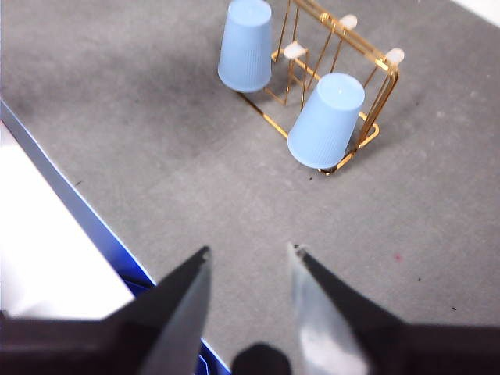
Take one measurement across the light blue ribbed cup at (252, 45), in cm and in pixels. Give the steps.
Physical span ≈ 6.7 cm
Opposite edges: (222, 45), (271, 46)
Apparent span = √((271 - 222)² + (46 - 45)²) = 49 px
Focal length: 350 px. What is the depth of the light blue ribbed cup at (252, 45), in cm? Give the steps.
Distance = focal length × physical span / apparent span = 350 × 6.7 / 49 = 47.9 cm
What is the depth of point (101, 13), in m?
0.637
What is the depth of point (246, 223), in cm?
48.3
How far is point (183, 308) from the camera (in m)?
0.090
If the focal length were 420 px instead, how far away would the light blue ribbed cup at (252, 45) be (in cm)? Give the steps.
Distance = focal length × physical span / apparent span = 420 × 6.7 / 49 = 57.4 cm
